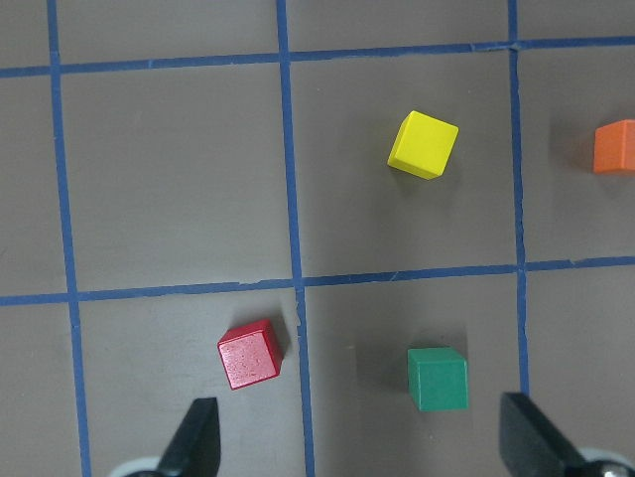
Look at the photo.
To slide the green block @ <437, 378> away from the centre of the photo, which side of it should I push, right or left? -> left
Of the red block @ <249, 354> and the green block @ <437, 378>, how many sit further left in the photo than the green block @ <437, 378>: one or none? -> one
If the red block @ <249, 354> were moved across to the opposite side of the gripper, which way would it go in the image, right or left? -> right
